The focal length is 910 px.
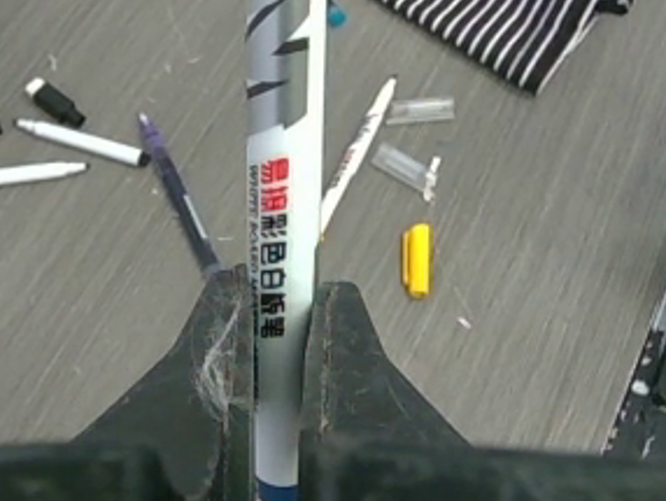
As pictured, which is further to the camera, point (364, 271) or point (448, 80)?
point (448, 80)

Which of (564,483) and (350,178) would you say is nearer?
(564,483)

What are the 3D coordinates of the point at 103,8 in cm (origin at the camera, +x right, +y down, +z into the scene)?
(-15.0, -15.8, 57.9)

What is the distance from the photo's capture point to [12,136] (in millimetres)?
536

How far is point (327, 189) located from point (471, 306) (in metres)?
0.108

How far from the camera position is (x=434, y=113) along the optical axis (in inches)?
22.53

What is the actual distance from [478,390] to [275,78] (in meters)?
0.421

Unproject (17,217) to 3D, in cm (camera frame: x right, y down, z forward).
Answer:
(-18.2, -1.9, 51.8)

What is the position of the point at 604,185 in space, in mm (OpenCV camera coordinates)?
(167, -41, 572)

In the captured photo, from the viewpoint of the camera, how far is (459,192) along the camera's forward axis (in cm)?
55.8

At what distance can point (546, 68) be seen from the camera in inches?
22.82

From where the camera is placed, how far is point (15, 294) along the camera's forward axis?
50.0 cm

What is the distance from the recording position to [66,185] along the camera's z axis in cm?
52.9

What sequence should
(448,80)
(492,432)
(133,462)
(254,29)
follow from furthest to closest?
1. (448,80)
2. (492,432)
3. (254,29)
4. (133,462)

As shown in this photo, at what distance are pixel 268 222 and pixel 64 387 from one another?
39.2 centimetres

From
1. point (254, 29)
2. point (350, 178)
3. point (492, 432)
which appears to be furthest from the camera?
point (350, 178)

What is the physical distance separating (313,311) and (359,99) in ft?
1.501

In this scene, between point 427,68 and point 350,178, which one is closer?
point 350,178

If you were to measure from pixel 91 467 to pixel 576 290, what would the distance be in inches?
20.76

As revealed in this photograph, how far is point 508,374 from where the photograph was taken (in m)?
0.518

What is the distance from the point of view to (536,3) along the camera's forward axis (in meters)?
0.600

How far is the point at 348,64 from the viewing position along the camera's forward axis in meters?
0.584

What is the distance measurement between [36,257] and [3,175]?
0.054m
